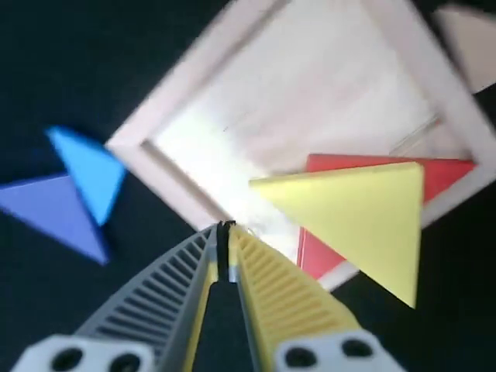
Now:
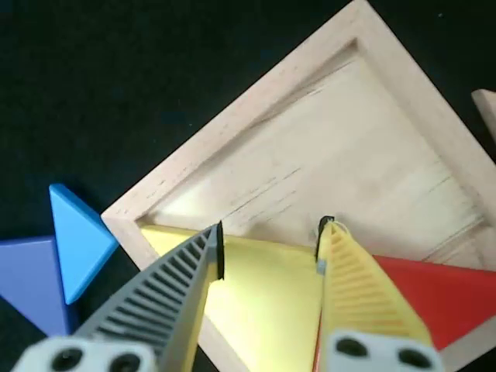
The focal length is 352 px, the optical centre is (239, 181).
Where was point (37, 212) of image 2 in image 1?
[43, 151]
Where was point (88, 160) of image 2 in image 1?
[80, 95]
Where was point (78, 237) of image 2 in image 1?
[90, 169]
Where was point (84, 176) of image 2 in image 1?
[80, 111]
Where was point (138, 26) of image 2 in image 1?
out of view
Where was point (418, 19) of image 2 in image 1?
out of view
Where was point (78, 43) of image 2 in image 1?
out of view
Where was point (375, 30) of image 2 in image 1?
out of view
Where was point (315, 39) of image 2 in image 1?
out of view
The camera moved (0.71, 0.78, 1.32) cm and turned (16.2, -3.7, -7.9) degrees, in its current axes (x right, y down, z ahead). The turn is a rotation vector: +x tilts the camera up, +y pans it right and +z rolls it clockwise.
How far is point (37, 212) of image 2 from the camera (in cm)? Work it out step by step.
Same point in image 1: (43, 151)
Lens distortion: small
With the camera's turn undone = (43, 151) rotated by (-16.2, 3.7, 7.9) degrees = (70, 226)
Shift in x = 70 - 37 = 33 px
Pixels from centre = 70 - 239 = -169 px
Depth = (focal length * move right - pixels from centre * move ahead) / shift = (352 * 0.71 - (-169) * 1.32) / 33 = (249.92 - (-223.08)) / 33 = 473 / 33 = 14.3 cm
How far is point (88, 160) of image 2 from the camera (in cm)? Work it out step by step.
Same point in image 1: (80, 95)
Lens distortion: small
With the camera's turn undone = (80, 95) rotated by (-16.2, 3.7, 7.9) degrees = (117, 179)
Shift in x = 117 - 88 = 29 px
Pixels from centre = 117 - 239 = -122 px
Depth = (focal length * move right - pixels from centre * move ahead) / shift = (352 * 0.71 - (-122) * 1.32) / 29 = (249.92 - (-161.04)) / 29 = 410.96 / 29 = 14.2 cm
